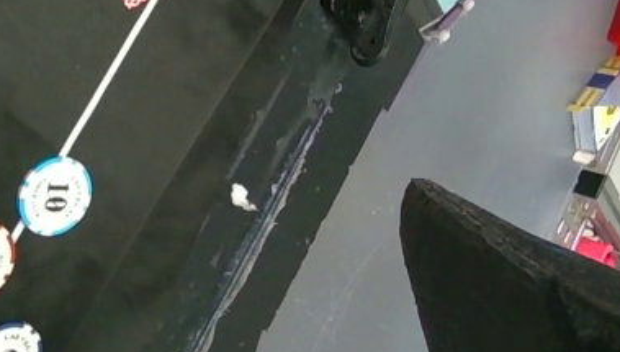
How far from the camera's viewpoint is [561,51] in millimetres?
733

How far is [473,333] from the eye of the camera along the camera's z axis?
0.119m

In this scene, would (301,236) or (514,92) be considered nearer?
(301,236)

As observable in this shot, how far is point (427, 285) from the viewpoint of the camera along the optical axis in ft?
0.457

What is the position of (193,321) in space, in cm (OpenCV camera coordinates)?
(-7.2, 8.9, 43.9)

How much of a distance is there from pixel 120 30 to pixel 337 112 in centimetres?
18.9

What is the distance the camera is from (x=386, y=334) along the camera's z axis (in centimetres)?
62.1

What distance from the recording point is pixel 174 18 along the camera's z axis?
363 millimetres

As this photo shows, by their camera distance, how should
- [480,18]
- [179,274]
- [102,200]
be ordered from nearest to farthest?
[102,200] < [179,274] < [480,18]

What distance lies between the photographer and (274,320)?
0.500m

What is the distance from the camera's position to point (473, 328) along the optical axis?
0.119 meters

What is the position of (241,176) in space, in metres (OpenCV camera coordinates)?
(-0.043, 0.000, 0.437)

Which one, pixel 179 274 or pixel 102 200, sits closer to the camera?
pixel 102 200

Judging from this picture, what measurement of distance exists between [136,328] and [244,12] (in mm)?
191

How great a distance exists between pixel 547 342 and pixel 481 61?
1.799 feet

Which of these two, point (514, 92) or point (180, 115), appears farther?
point (514, 92)

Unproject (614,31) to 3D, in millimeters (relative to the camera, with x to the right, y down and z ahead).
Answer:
(324, -157, 805)

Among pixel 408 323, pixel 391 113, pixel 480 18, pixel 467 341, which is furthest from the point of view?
pixel 408 323

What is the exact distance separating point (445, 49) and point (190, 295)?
0.936ft

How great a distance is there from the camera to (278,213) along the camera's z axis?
1.548 feet

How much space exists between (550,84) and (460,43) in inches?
7.35

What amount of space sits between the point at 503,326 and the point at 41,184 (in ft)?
0.893

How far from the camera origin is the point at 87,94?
13.26 inches
